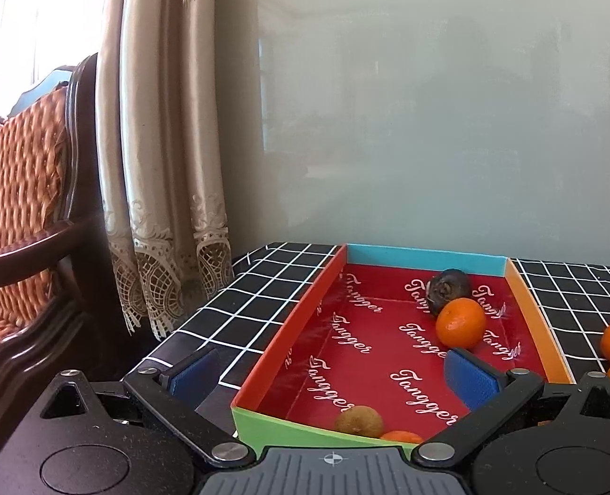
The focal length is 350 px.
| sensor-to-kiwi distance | 174 millimetres. |
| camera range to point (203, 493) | 47 millimetres. |
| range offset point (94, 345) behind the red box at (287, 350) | 365 millimetres. |
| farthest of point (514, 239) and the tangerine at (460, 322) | Point (514, 239). |
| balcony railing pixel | No balcony railing in this image. |
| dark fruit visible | True. |
